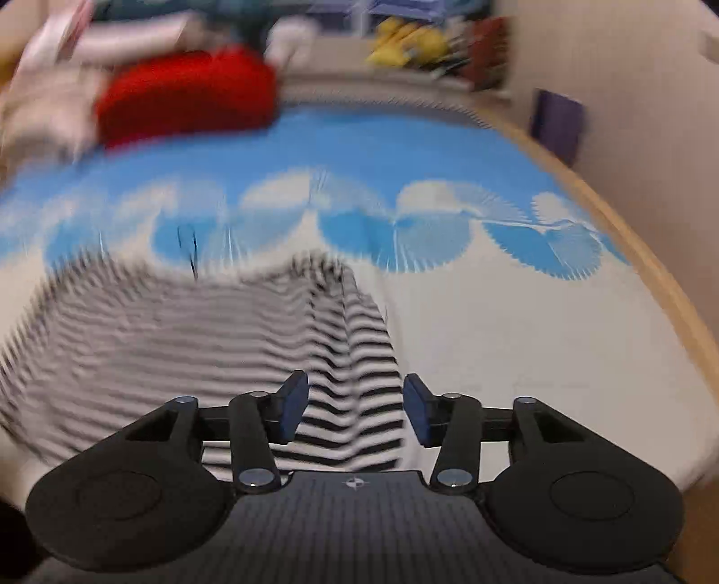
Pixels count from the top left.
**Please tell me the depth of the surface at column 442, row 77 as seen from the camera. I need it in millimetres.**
Estimated at 1233 mm.

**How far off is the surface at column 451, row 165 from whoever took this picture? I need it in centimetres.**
Estimated at 80.4 cm.

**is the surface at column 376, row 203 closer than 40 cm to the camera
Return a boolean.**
false

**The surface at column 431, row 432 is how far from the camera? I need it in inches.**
That's 3.6 in.

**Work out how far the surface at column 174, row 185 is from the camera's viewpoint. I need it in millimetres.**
Roughly 663 mm.

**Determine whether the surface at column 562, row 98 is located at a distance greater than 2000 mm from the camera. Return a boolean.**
false

